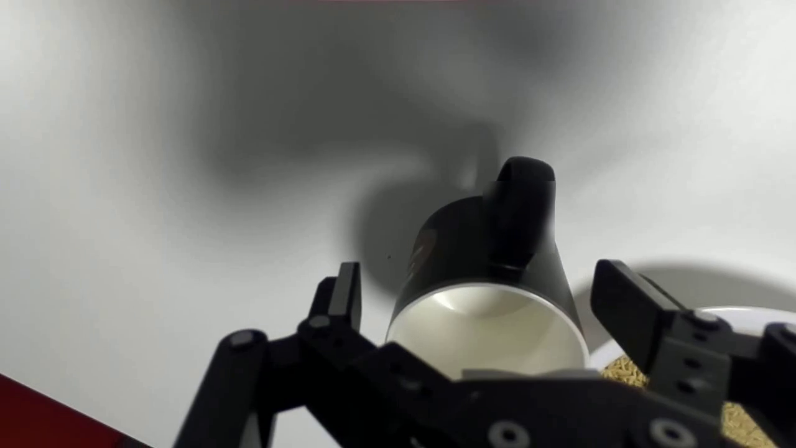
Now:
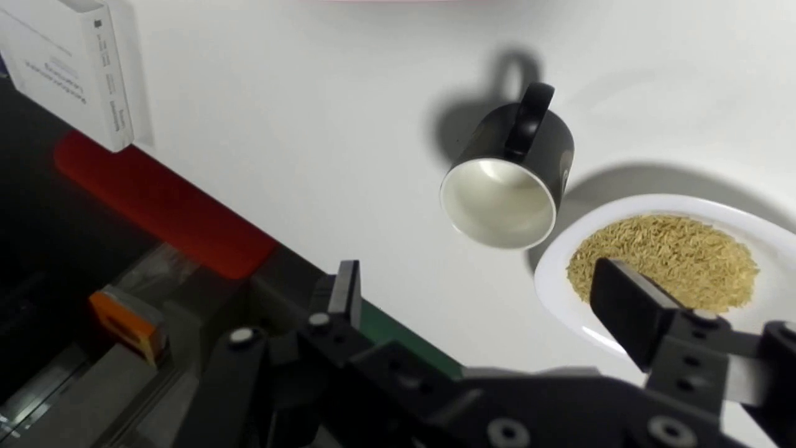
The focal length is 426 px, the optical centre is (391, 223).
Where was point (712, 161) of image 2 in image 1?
[743, 254]
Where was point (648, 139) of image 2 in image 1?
[657, 233]
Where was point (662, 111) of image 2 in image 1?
[674, 193]
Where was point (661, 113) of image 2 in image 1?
[673, 196]
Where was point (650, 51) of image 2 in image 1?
[652, 113]
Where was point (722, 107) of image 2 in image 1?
[752, 182]
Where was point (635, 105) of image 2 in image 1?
[638, 188]
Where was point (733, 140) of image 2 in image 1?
[769, 225]
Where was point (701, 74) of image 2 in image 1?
[722, 140]
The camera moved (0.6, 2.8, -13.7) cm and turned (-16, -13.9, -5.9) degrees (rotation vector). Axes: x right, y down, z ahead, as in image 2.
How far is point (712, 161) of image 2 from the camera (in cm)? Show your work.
In image 1: (743, 254)
Lens distortion: small
With the camera's turn undone = (743, 254) rotated by (16, 13.9, 5.9) degrees = (969, 179)
Shift in x = 969 − 712 = 257 px
Pixels from centre = 969 − 391 = 578 px
Depth = (focal length × move right − pixels from centre × move ahead) ÷ shift = (426 × 0.6 − 578 × (-13.7)) ÷ 257 = (255.6 − (-7918.6)) ÷ 257 = 8174.2 ÷ 257 = 31.8 cm
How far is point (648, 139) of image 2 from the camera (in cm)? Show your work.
In image 1: (657, 233)
Lens distortion: small
With the camera's turn undone = (657, 233) rotated by (16, 13.9, 5.9) degrees = (845, 141)
Shift in x = 845 − 648 = 197 px
Pixels from centre = 845 − 391 = 454 px
Depth = (focal length × move right − pixels from centre × move ahead) ÷ shift = (426 × 0.6 − 454 × (-13.7)) ÷ 197 = (255.6 − (-6219.8)) ÷ 197 = 6475.4 ÷ 197 = 32.9 cm
